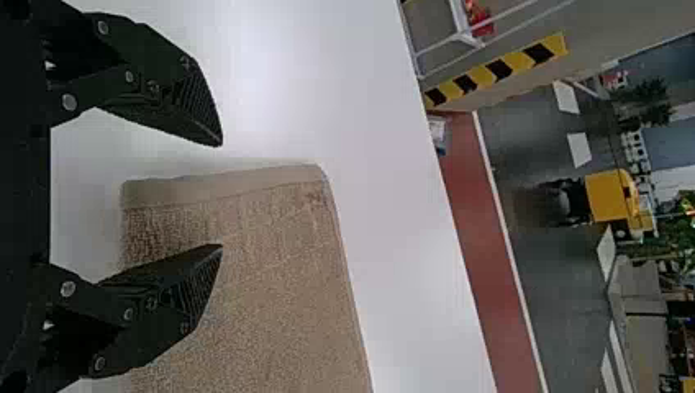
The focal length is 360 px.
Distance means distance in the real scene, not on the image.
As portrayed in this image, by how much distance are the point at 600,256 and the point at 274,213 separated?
6865 millimetres

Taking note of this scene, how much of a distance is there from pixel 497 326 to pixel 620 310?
4365mm

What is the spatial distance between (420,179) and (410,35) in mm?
1944

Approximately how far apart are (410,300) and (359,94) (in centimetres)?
22.2

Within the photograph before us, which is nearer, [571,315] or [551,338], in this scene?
[551,338]

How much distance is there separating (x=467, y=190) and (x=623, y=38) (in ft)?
3.79

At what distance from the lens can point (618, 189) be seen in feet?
12.21

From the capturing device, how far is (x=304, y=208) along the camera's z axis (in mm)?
284

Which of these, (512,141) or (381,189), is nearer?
(381,189)

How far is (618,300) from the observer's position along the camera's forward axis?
17.421 feet

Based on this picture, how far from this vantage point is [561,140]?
5.24 meters

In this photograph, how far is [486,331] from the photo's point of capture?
2.22m

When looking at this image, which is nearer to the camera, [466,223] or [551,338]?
[466,223]

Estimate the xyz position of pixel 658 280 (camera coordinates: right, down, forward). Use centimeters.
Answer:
(655.6, 181.8, 742.1)

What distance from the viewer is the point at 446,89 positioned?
2.03m

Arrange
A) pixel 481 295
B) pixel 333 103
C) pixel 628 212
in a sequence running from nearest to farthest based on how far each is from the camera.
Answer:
pixel 333 103 < pixel 481 295 < pixel 628 212

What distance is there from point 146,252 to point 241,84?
14.0cm

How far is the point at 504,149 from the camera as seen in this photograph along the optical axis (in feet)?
10.48

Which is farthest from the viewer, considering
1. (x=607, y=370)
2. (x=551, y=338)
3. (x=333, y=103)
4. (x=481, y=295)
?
(x=607, y=370)

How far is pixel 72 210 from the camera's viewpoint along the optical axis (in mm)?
178

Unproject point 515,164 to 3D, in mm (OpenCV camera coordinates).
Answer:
(1588, -288, 3349)

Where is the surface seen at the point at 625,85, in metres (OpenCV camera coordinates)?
(8.837, -3.478, 11.180)

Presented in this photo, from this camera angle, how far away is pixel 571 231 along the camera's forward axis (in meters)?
4.53
